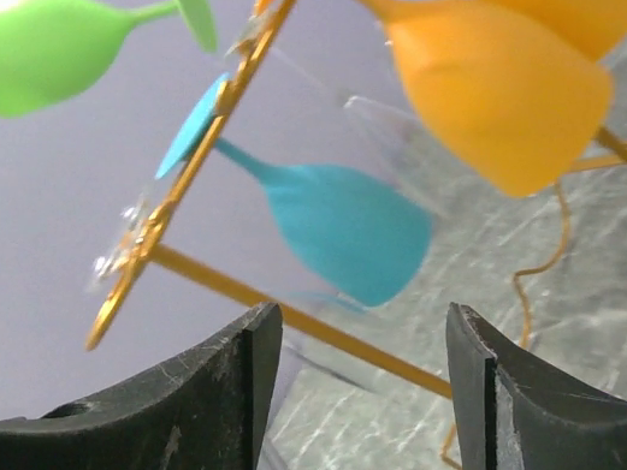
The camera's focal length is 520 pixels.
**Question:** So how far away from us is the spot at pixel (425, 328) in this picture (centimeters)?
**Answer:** 59.3

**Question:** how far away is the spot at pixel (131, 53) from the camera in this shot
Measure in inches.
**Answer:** 29.2

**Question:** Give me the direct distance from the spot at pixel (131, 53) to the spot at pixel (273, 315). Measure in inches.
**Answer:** 27.4

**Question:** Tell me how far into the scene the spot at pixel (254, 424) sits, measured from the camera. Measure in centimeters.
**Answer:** 11.8

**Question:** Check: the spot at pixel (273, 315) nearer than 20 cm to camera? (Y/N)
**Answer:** Y

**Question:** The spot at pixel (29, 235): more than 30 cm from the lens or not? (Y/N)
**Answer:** Y

